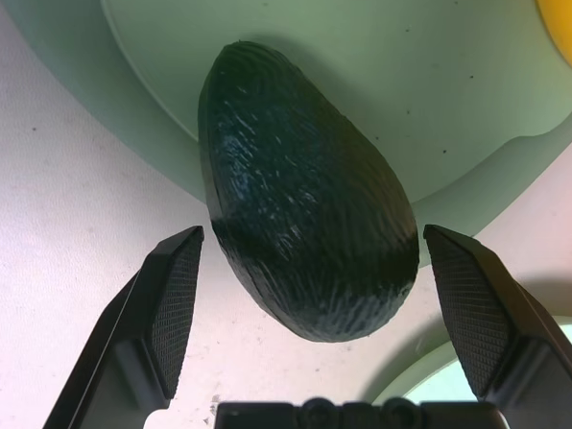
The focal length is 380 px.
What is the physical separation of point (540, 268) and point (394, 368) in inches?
3.58

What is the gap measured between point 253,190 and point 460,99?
0.100 metres

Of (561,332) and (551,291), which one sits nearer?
(561,332)

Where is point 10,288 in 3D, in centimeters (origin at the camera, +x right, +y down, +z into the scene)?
(-11.5, 3.1, 15.5)

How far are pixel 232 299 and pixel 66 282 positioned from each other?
71 mm

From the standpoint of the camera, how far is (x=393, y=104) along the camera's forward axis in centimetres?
14.8

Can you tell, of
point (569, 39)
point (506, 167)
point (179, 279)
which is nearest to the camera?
point (179, 279)

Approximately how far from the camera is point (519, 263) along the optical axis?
18.8 centimetres

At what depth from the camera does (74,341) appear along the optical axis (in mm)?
168

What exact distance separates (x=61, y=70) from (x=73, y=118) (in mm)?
16

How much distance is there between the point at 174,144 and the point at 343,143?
0.070 metres

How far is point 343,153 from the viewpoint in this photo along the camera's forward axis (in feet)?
0.345

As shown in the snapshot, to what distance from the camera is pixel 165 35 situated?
0.423ft

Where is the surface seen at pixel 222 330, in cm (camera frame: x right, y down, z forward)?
(-3.0, 5.4, 17.7)

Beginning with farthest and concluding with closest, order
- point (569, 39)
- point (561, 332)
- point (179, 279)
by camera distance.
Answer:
point (569, 39)
point (179, 279)
point (561, 332)

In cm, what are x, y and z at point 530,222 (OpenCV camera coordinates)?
(11.7, 0.4, 18.0)

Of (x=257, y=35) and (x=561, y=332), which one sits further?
(x=257, y=35)

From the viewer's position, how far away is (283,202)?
102mm

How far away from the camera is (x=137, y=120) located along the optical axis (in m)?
0.139

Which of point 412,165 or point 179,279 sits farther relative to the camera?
point 412,165

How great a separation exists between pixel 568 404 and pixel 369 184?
6.3 centimetres

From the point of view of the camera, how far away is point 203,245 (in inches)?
6.27

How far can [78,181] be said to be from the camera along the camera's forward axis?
144mm
